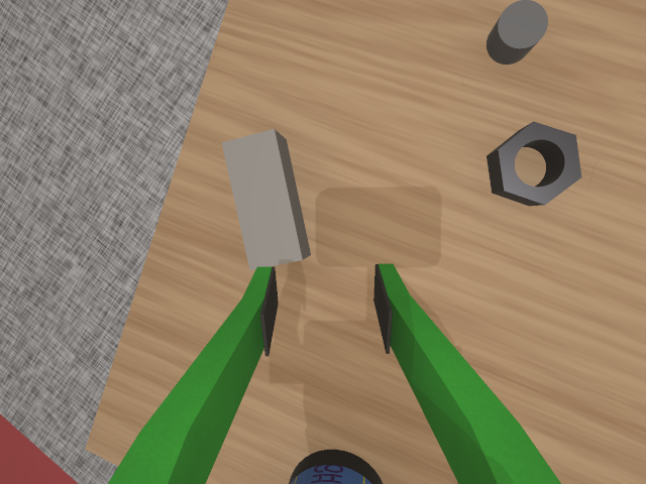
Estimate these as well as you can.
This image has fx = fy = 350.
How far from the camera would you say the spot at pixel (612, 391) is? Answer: 20.8 centimetres or so.
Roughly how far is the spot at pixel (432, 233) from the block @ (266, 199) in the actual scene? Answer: It comes to 10.2 centimetres.
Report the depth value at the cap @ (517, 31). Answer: 18.4 centimetres.
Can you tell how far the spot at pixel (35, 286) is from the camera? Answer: It's roughly 26.1 centimetres from the lens.
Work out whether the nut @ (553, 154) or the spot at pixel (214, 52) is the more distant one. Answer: I'd go with the spot at pixel (214, 52).
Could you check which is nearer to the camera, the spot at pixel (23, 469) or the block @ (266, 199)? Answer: The nearer one is the block @ (266, 199).
